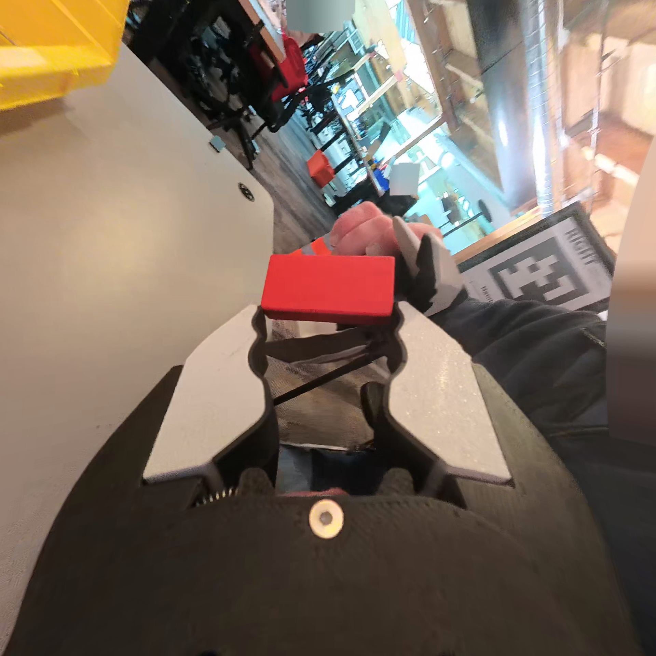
The camera is separated from the point at (34, 51) by 19 centimeters.
In the comparison between the point at (292, 93) and the point at (316, 452), the closer to the camera is the point at (316, 452).
In camera coordinates, the point at (322, 231) has a depth of 324 centimeters.
Looking through the camera, the point at (509, 82) is about 345 centimeters away.
